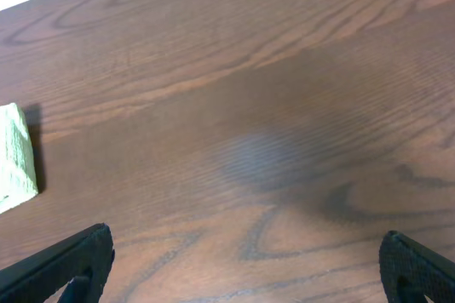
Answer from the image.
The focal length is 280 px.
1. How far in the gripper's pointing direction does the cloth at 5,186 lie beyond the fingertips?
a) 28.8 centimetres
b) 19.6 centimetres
b)
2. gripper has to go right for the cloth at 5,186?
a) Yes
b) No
b)
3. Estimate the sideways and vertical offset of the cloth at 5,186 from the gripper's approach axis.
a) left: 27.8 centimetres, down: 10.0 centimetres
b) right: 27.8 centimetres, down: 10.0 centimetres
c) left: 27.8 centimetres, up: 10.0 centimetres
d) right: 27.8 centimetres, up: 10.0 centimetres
a)
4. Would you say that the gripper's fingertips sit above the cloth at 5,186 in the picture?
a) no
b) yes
a)
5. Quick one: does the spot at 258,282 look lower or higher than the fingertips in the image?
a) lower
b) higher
a)
